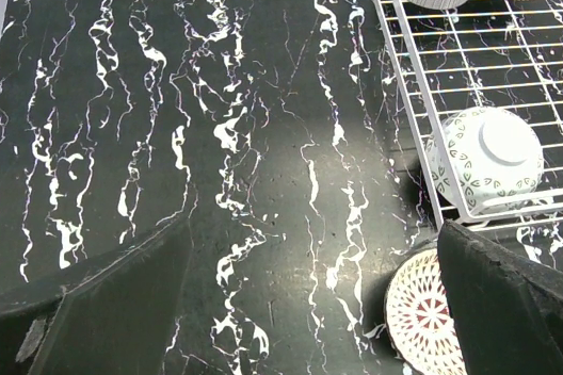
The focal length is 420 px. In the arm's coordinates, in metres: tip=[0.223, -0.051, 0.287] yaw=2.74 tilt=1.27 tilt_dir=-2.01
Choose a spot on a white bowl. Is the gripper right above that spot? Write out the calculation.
White bowl: pixel (494, 147)
Spot straight below the gripper: (285, 303)
Gap right in the picture ≈ 0.178 m
Gap up in the picture ≈ 0.127 m
Picture right, in the arm's axes = (cos(yaw), sin(yaw)) = (cos(2.74), sin(2.74)) = (-0.920, 0.391)
Picture up, in the arm's axes = (-sin(yaw), cos(yaw)) = (-0.391, -0.920)
Move = gap right × picture right + gap up × picture up = 0.178 × (-0.920, 0.391) + 0.127 × (-0.391, -0.920) = (-0.213, -0.047) m
Target = tip + move = (0.223, -0.051) + (-0.213, -0.047) = (0.010, -0.098) m
Distance to move = √((-0.213)² + (-0.047)²) = 0.218 m
Lined up (within 0.02 m)? 0.218 ≥ 0.02, so no
